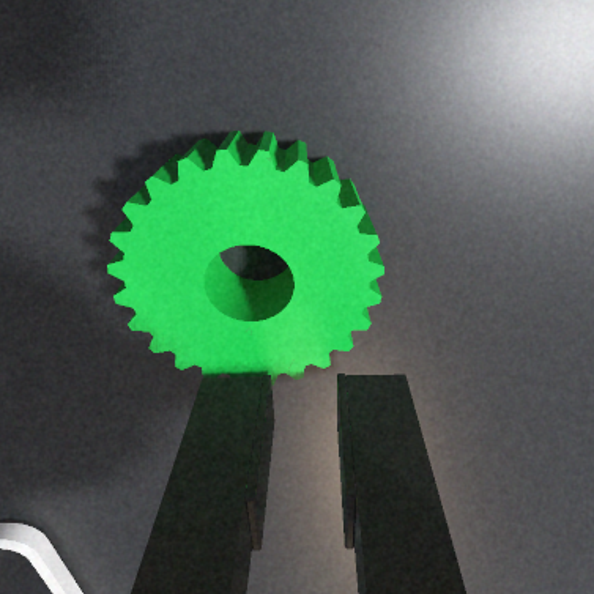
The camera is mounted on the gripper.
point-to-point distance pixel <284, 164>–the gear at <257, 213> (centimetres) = 1.0
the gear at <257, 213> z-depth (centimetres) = 7.3
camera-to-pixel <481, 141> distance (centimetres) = 8.1
